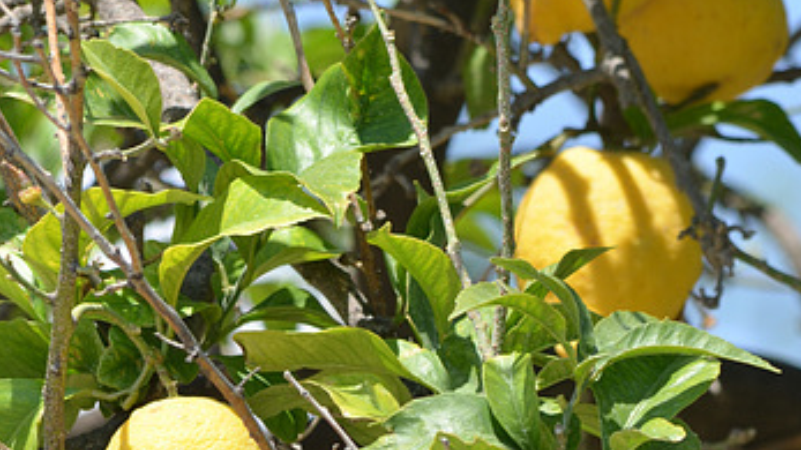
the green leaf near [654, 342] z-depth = 37.7 in
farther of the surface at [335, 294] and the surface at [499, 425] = the surface at [335, 294]
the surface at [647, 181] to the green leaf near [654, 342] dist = 11.1 in
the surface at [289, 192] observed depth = 40.4 in
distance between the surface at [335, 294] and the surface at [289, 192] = 5.8 in
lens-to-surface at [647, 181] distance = 48.4 in
